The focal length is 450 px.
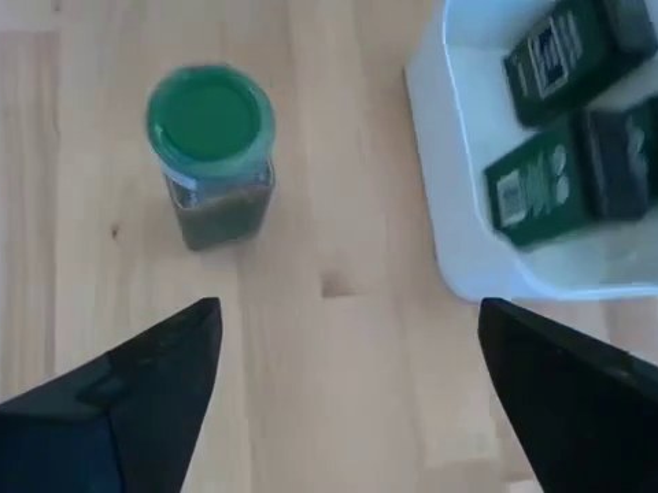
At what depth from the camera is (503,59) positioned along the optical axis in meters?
0.324

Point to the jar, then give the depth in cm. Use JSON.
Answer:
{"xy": [213, 158], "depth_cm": 15.0}

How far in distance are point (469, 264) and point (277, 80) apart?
16.4 centimetres

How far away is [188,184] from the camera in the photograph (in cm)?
15.4

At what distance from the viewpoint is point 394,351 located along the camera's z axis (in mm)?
259

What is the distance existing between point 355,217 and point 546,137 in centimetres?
11.2

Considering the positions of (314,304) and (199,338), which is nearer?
(199,338)

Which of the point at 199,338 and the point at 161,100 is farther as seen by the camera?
the point at 161,100

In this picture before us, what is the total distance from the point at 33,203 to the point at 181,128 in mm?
138

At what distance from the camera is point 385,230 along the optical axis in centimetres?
27.6

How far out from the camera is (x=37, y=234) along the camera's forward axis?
0.229m

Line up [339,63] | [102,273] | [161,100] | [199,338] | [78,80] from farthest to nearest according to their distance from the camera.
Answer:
1. [339,63]
2. [78,80]
3. [102,273]
4. [161,100]
5. [199,338]

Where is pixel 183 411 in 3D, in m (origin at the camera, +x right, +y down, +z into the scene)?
(-0.026, 0.030, 0.079)

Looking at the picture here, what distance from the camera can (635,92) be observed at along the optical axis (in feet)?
0.900

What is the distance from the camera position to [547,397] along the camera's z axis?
0.085 meters

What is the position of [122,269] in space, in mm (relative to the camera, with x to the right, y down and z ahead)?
(-111, 12, 235)

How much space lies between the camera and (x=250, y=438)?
9.02 inches

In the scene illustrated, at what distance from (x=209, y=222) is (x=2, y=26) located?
18.9 cm
